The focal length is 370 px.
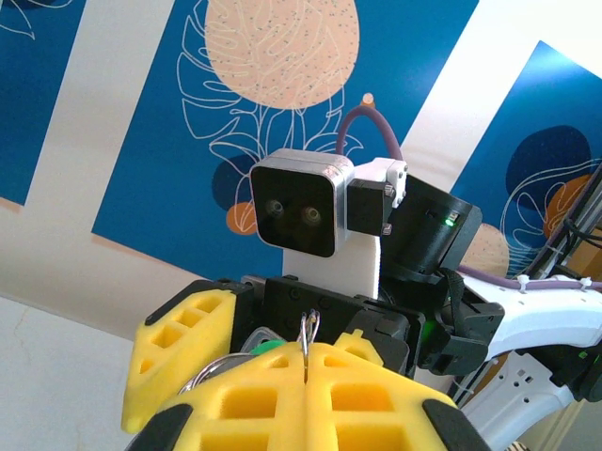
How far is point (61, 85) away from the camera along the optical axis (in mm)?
561

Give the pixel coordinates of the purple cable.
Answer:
(385, 126)

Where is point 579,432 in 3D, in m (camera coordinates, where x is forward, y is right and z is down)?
(1.536, 1.164, 0.870)

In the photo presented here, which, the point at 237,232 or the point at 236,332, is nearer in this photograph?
the point at 236,332

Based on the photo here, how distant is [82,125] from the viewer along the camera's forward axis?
1.906 ft

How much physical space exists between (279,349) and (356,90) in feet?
1.897

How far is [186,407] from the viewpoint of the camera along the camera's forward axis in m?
0.063

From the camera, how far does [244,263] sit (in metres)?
0.673

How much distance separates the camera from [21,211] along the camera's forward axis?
2.009 ft

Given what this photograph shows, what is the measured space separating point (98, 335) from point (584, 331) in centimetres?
66.3

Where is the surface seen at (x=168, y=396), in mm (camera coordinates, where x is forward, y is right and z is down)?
(132, -48, 62)

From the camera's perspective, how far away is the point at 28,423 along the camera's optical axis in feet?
1.423

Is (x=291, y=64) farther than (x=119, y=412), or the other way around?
(x=291, y=64)

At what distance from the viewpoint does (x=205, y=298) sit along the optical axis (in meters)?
0.166

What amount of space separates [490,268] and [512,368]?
0.323 meters

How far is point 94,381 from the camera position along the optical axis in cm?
52.2

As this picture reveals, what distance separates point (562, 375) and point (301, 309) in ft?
1.238
